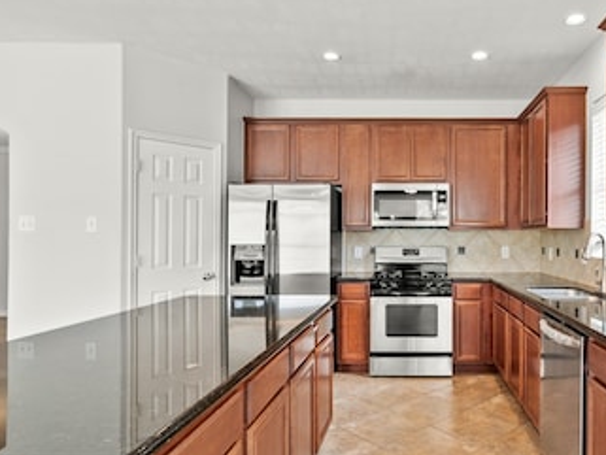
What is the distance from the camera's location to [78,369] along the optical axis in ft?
4.65

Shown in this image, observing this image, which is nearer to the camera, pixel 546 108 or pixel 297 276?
pixel 546 108

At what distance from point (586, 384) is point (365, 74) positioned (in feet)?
10.7

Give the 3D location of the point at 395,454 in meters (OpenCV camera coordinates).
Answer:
(0.53, 1.29, 2.68)

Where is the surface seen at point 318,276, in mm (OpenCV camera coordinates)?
(164, 428, 4289)

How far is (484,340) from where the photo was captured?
411cm

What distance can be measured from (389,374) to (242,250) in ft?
5.49

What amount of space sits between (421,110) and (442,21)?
5.60 feet

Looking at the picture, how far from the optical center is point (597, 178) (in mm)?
3124

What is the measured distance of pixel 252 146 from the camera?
4987mm

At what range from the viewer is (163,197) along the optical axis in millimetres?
4349

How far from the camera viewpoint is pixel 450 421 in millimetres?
3077

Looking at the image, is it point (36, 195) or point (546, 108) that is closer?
point (546, 108)

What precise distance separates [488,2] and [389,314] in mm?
2556

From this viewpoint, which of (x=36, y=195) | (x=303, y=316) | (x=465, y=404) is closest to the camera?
(x=303, y=316)

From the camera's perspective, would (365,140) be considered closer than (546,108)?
No

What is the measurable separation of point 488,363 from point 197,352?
10.9 feet

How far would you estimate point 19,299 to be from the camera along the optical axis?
4282 millimetres

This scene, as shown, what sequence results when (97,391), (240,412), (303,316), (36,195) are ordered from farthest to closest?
(36,195) → (303,316) → (240,412) → (97,391)

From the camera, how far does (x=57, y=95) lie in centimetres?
429

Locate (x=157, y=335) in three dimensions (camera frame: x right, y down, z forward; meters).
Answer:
(-0.47, 0.38, 1.84)

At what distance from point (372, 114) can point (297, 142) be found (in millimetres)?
827

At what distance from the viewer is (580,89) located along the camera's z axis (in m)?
3.32
